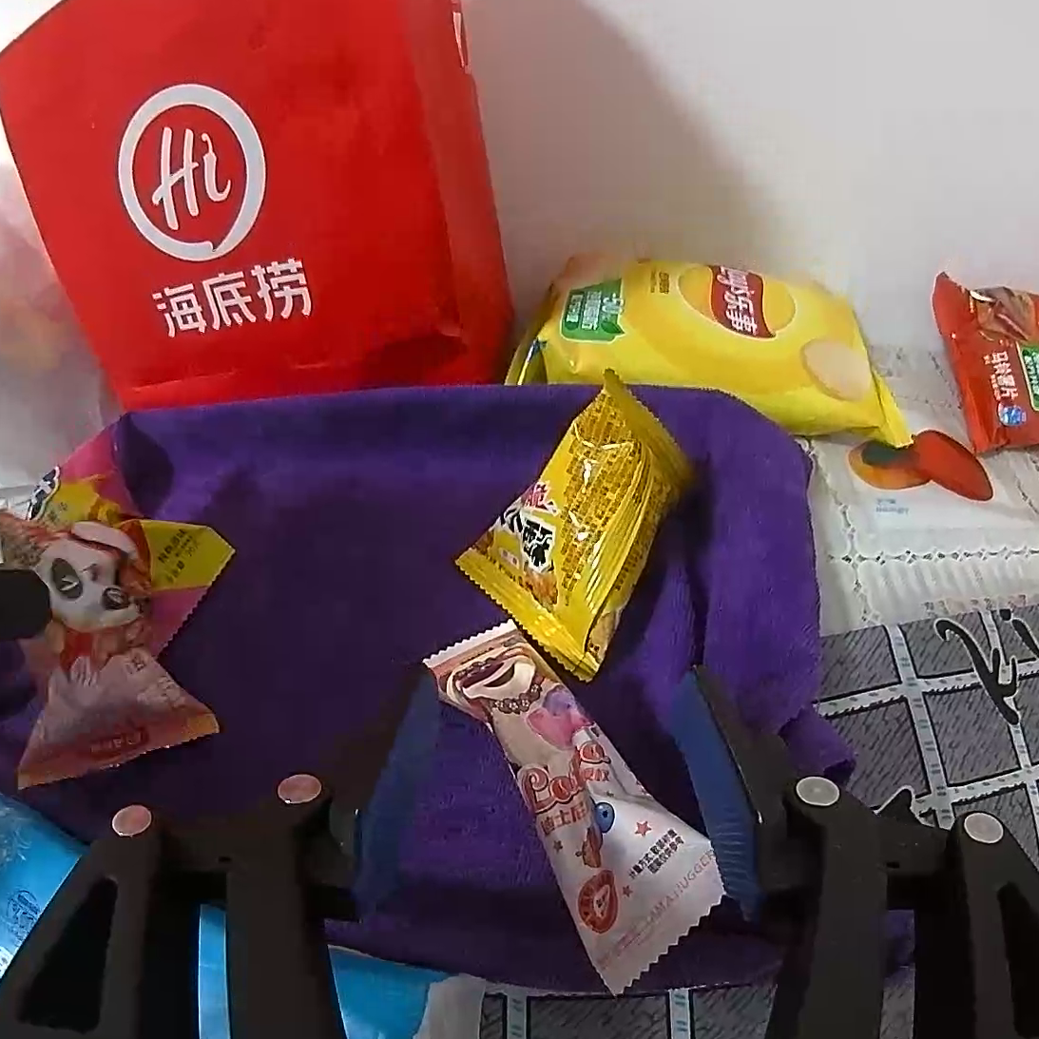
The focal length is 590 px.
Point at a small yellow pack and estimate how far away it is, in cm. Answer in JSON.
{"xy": [586, 529], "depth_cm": 17.8}
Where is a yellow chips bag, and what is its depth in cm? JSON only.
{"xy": [719, 338], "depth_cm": 25.0}
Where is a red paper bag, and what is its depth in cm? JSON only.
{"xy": [262, 167], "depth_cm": 17.5}
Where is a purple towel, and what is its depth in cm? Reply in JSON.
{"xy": [319, 529], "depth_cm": 23.6}
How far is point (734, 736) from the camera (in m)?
0.09
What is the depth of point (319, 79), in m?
0.15
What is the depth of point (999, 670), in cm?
16.0
